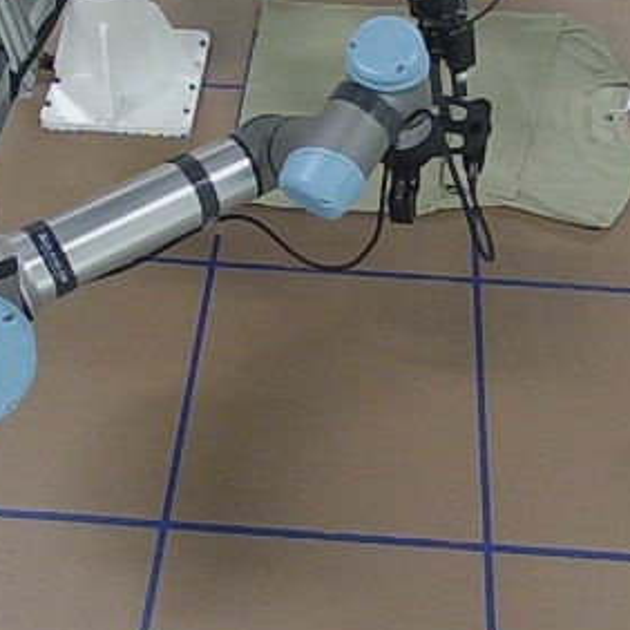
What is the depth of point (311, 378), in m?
1.137
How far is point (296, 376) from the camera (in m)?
1.136
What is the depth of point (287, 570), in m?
0.987
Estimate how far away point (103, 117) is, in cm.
140.6
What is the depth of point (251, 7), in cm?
161.1
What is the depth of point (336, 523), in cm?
102.1
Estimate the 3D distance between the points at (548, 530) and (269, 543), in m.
0.345
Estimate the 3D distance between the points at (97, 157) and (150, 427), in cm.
51.4
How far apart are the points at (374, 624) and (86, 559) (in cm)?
35.4
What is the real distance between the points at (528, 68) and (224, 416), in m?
0.866
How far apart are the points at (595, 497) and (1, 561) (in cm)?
73.7
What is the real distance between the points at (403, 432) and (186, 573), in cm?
32.7
